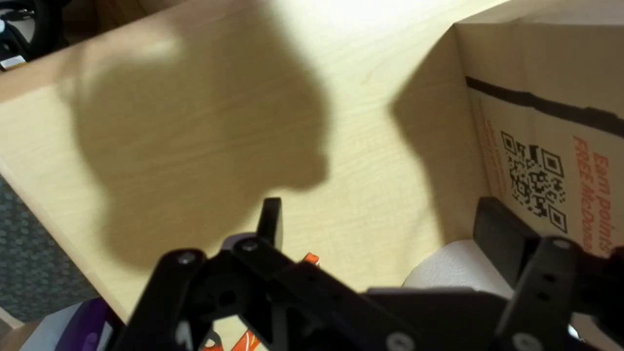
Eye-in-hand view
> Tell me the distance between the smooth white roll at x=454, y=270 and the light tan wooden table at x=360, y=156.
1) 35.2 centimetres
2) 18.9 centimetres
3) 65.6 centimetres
2
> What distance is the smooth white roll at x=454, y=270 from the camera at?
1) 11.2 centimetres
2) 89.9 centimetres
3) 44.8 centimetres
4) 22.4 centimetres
3
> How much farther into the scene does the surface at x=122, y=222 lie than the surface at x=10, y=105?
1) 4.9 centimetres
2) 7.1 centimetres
2
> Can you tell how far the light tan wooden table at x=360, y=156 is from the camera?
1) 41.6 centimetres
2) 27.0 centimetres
1
